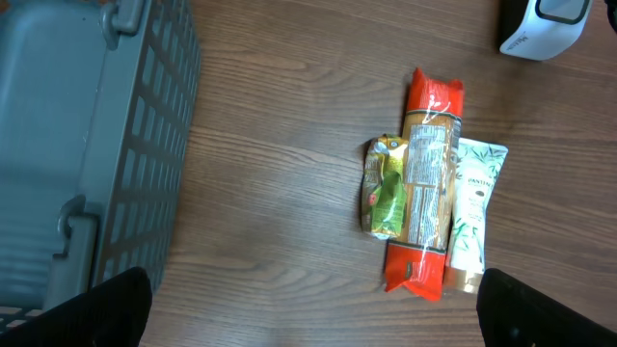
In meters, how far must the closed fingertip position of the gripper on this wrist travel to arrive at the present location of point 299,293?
0.350

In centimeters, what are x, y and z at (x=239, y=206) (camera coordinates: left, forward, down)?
(9.6, 42.3, 4.3)

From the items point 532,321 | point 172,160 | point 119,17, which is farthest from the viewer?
point 172,160

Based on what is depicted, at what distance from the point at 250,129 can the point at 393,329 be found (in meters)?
0.339

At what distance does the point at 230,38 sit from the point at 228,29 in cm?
1.3

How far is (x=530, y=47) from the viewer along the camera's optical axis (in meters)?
0.457

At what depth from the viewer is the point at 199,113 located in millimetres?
428

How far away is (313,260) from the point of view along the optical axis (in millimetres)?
426

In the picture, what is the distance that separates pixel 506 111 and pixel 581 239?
224 millimetres

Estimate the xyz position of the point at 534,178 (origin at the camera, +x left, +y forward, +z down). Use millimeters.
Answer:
(-339, 469, 6)

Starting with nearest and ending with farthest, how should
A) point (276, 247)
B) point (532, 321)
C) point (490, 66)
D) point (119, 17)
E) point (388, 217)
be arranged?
point (532, 321)
point (119, 17)
point (388, 217)
point (276, 247)
point (490, 66)

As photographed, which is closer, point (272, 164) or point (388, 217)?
point (388, 217)

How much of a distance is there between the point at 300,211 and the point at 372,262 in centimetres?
12.3

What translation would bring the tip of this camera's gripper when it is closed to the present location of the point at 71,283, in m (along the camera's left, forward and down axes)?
(0.115, 0.055, 0.019)

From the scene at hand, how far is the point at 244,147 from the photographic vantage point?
43.0cm

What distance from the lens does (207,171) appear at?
422 mm

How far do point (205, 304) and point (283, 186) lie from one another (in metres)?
0.185

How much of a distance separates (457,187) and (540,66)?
0.838 ft

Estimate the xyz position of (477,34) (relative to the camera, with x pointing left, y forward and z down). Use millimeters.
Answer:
(-258, 480, -217)

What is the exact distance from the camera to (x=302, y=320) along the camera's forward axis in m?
0.418

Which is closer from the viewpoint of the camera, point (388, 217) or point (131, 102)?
point (131, 102)

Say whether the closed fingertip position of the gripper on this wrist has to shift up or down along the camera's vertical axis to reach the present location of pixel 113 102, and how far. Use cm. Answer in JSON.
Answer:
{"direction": "up", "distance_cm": 7.6}

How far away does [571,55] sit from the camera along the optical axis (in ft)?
1.617

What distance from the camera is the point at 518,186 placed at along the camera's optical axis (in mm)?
465

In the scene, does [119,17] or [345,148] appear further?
[345,148]

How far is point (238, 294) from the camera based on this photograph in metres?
0.414

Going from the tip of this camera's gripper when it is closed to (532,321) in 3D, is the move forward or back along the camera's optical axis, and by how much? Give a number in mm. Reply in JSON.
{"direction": "back", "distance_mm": 28}
